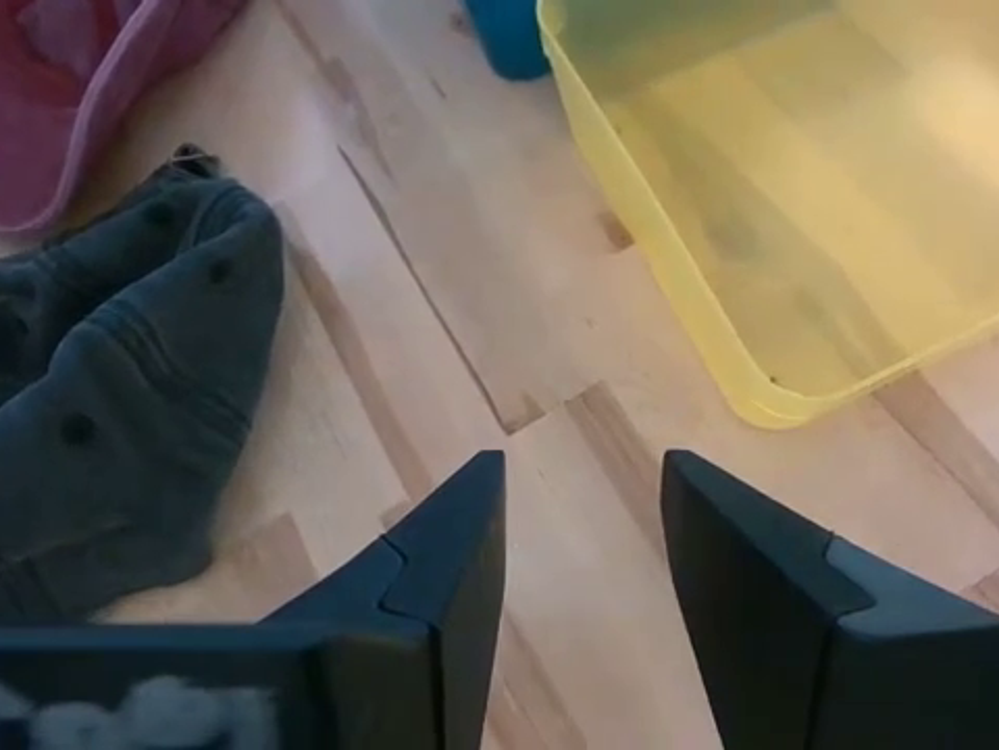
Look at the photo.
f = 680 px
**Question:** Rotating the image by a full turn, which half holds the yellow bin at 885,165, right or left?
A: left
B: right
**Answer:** B

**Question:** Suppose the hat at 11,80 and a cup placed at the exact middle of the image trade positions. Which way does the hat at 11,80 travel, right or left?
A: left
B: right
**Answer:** B

